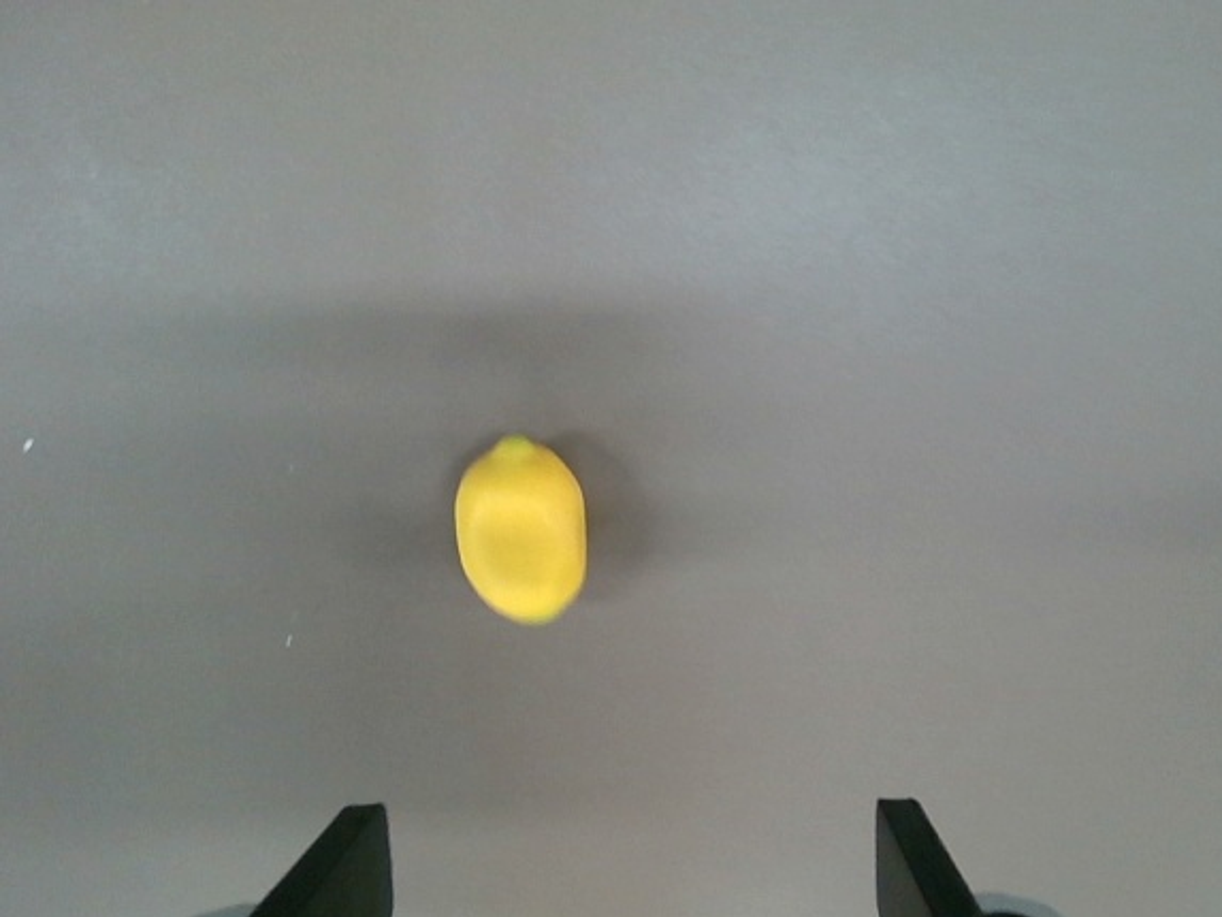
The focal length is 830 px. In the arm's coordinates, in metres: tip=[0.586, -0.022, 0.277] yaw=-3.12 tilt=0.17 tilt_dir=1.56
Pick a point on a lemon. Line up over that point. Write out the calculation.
Lemon: pixel (519, 500)
Spot straight below the gripper: (664, 480)
Gap right in the image ≈ -0.065 m
Gap up in the image ≈ 0.004 m
Image right, in the arm's axes = (cos(yaw), sin(yaw)) = (cos(-3.12), sin(-3.12)) = (-1.000, -0.022)
Image up, in the arm's axes = (-sin(yaw), cos(yaw)) = (0.022, -1.000)
Move = gap right × image right + gap up × image up = -0.065 × (-1.000, -0.022) + 0.004 × (0.022, -1.000) = (0.065, -0.003) m
Target = tip + move = (0.586, -0.022) + (0.065, -0.003) = (0.651, -0.025) m
Distance to move = √(0.065² + (-0.003)²) = 0.065 m
Lined up to begin with (within 0.02 m)? 0.065 ≥ 0.02, so no
